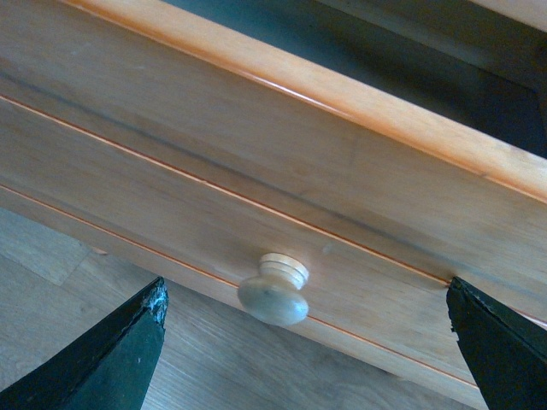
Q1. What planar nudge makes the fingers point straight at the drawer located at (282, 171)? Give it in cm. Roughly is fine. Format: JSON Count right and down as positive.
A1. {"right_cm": -1, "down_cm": -4}

